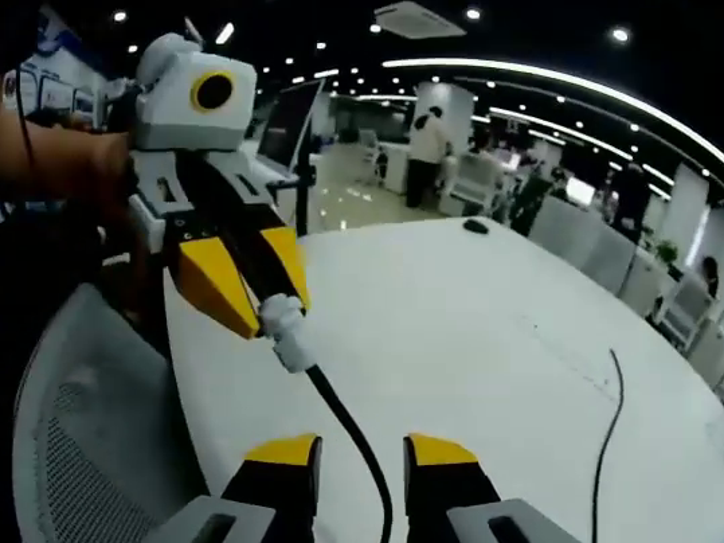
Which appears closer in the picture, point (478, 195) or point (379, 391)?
point (379, 391)

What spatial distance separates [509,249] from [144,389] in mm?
1017

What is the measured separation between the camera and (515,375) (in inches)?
14.90

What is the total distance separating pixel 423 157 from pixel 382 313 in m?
3.344

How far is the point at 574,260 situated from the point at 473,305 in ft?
2.353

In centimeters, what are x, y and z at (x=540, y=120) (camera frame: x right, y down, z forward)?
(390.3, -341.0, 467.8)

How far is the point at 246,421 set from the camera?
10.34 inches

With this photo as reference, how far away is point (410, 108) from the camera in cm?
540.5

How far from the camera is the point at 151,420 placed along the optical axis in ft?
0.703

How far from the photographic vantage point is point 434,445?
0.085m

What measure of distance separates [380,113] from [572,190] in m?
4.300

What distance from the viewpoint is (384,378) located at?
0.352 metres

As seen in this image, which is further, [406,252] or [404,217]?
[404,217]

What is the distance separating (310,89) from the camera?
21.79 inches

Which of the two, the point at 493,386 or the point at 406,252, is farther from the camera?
the point at 406,252

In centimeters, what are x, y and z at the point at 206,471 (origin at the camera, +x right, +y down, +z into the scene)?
(-15.5, 19.5, 19.9)

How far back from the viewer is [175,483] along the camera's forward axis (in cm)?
17.3

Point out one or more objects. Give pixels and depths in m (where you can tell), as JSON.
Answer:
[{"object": "mesh chair", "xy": [83, 475]}, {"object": "cable", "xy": [353, 429]}, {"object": "gland", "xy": [285, 336], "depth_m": 0.111}]
